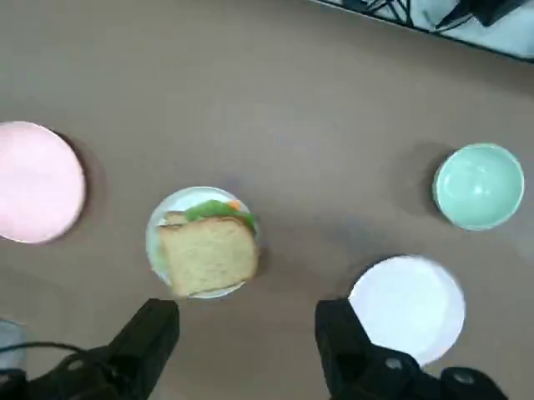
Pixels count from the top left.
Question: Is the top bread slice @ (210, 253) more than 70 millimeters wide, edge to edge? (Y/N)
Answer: Y

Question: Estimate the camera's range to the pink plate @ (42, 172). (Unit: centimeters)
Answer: approximately 54.2 centimeters

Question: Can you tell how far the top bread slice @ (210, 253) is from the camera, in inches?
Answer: approximately 18.7 inches

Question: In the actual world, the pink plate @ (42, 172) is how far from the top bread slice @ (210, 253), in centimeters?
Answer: approximately 33.1 centimeters

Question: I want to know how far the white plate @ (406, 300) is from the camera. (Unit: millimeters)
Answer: approximately 522 millimeters

